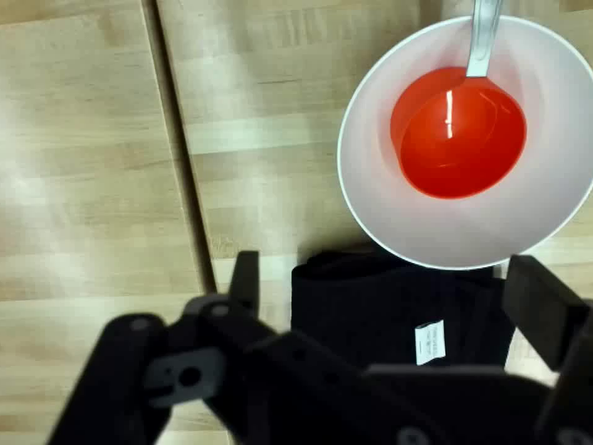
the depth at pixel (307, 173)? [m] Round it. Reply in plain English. About 0.40 m from the camera.
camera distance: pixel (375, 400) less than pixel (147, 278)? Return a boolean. True
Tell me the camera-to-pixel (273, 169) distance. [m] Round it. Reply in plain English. About 0.40 m.
